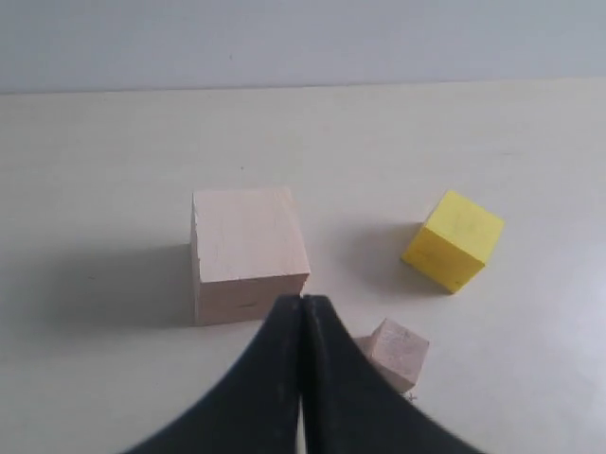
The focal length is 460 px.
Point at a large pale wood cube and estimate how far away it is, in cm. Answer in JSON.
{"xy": [249, 257], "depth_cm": 33.8}
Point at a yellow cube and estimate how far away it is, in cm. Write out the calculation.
Pixel: (451, 248)
Edges: (431, 278), (478, 206)
Apparent span = sqrt((478 - 431)**2 + (278 - 206)**2) = 86 px
True span ~ 8.0 cm
Depth = focal length * true span / apparent span = 460 * 8.0 / 86 = 42.8 cm
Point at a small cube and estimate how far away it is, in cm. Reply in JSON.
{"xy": [396, 350], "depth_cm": 35.7}
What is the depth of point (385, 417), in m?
0.07
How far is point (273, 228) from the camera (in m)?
0.36
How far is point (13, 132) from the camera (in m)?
0.46
